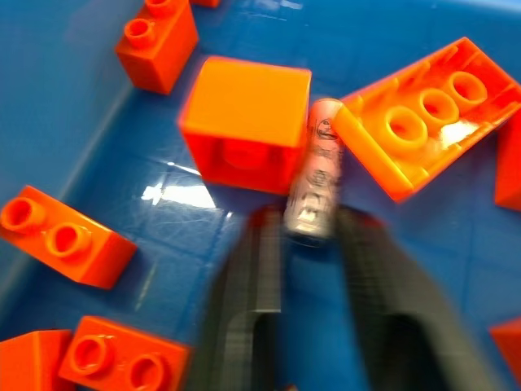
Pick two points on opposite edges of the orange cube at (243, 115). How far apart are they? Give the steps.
Real size ≈ 4.1 cm
Edges: (234, 185), (251, 62)
Apparent size = √((251 − 234)² + (185 − 62)²) = 124 px
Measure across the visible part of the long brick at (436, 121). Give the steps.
Real size ≈ 3.2 cm
Edges: (397, 71), (462, 153)
Apparent size = √((462 − 397)² + (153 − 71)²) = 105 px
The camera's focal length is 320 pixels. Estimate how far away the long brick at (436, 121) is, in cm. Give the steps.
Depth = focal length × real size ÷ apparent size = 320 × 3.2 ÷ 105 = 9.8 cm
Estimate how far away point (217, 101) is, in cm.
9.0
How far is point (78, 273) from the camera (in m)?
0.087
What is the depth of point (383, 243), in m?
0.075
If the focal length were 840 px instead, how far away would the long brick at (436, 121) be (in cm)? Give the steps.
Depth = focal length × real size ÷ apparent size = 840 × 3.2 ÷ 105 = 25.6 cm
